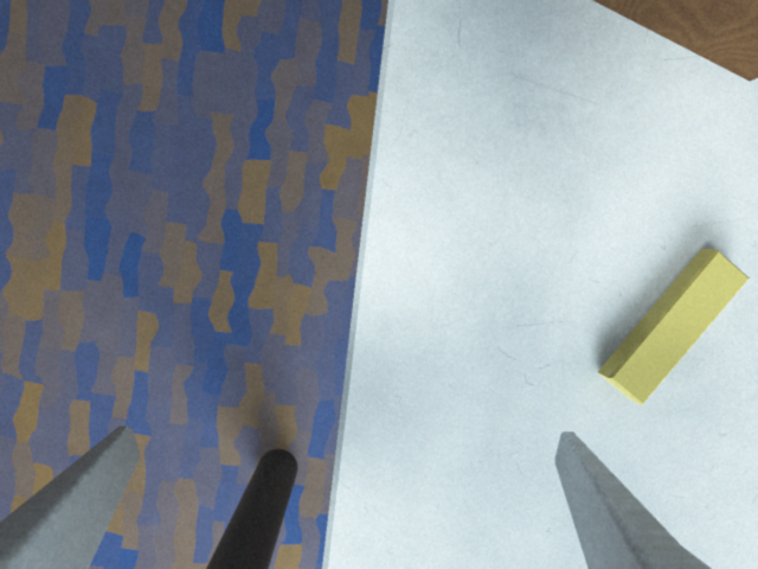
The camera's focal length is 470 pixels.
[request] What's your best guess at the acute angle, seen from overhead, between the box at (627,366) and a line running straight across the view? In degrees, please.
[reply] 51
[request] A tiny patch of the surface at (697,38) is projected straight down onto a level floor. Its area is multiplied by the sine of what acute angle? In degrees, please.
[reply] 0
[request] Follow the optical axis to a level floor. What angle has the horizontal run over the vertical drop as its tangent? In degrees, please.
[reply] 4
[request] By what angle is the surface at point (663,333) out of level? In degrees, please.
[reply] 0
